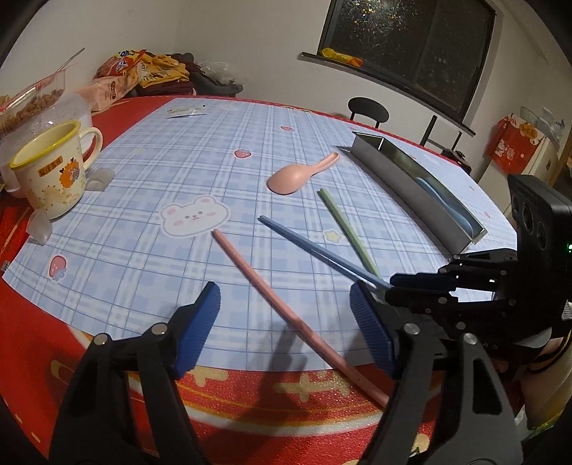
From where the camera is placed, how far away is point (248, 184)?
24.9 centimetres

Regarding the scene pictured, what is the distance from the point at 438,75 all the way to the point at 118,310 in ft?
6.715

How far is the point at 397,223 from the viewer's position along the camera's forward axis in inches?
10.32

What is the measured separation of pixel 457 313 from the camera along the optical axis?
0.108 metres

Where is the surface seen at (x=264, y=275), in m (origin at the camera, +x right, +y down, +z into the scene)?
(-0.017, 0.036, 0.170)

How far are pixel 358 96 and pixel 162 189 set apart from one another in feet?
4.510

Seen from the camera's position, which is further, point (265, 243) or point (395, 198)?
point (395, 198)

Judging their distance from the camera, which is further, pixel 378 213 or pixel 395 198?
pixel 395 198

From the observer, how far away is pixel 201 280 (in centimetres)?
15.3

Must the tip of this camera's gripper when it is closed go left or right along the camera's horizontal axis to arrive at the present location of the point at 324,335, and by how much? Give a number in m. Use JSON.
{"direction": "right", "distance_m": 0.027}

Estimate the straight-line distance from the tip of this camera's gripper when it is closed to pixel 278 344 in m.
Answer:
0.042

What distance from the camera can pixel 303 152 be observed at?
34.7cm

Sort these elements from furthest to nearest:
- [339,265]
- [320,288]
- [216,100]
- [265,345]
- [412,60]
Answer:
[412,60] > [216,100] > [339,265] > [320,288] > [265,345]

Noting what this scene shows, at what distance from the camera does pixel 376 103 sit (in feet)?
3.350

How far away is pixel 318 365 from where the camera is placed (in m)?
0.126

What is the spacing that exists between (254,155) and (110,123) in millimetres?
364

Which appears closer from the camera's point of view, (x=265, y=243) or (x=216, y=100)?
(x=265, y=243)

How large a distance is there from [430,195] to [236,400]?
0.320 m

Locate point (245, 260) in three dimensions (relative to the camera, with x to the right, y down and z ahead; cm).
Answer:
(-3.3, 2.5, 17.6)

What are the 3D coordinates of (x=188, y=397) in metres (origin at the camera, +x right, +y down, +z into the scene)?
(-0.058, 0.100, 0.093)

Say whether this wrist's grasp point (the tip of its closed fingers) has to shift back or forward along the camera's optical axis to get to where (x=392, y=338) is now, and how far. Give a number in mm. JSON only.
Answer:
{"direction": "back", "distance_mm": 61}

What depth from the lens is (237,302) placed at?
0.486 feet

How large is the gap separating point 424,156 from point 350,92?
853 millimetres

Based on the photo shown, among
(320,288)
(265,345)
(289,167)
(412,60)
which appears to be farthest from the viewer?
(412,60)

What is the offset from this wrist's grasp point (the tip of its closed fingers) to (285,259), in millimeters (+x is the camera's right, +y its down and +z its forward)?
(0, -10, 55)

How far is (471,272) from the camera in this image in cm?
13.5
